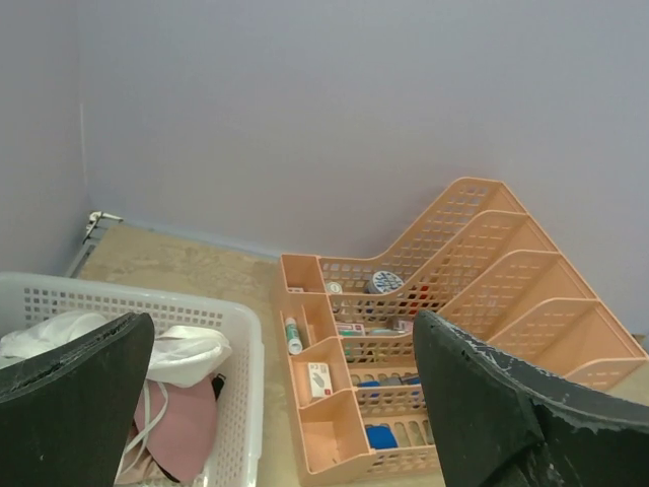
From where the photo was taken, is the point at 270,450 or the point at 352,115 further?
the point at 352,115

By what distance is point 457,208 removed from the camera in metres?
0.714

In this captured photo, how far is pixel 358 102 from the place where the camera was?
0.640 m

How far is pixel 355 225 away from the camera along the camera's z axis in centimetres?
78.7

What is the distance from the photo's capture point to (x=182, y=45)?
59.0 cm

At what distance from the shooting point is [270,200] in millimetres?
755

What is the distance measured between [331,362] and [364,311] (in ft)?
0.428

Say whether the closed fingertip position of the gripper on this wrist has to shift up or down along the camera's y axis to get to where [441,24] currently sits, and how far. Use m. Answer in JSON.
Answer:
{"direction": "up", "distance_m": 0.308}

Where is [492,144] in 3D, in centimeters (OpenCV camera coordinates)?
(25.5, -15.1, 67.9)

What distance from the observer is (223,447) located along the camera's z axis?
50.3cm

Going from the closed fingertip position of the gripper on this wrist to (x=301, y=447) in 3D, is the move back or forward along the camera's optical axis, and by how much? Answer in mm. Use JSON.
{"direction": "forward", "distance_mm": 388}

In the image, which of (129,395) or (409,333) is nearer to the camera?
(129,395)

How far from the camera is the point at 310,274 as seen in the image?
29.21 inches

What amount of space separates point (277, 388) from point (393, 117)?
431 mm

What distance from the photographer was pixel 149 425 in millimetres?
462

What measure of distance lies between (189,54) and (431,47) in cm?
33.1

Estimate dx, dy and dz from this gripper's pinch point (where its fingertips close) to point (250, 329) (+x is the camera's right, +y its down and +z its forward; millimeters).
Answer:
(-82, 86, 416)

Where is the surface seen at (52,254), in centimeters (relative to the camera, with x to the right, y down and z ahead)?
(-43.5, 1.7, 67.1)

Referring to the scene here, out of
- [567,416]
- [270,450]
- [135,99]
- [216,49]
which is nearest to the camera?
[567,416]

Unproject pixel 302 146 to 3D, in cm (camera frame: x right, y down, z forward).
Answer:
(-3.5, -15.2, 68.8)

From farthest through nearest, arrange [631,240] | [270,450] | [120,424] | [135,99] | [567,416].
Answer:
[631,240] > [135,99] > [270,450] > [120,424] > [567,416]

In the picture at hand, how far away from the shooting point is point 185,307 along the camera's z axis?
56.5 cm

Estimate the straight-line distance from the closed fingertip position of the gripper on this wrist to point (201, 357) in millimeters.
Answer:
352

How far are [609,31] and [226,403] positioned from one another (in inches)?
26.93

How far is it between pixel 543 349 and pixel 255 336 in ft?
1.237

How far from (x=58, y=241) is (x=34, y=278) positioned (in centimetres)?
18.7

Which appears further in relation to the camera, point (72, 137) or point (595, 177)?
point (595, 177)
